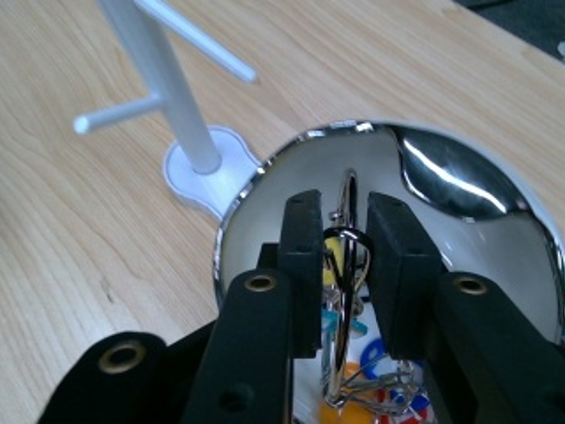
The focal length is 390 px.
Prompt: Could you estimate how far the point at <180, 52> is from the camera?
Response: Somewhere near 33.1 cm.

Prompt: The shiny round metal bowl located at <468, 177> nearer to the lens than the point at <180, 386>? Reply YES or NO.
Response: NO.

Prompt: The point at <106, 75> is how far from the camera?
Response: It's 33.0 cm away.

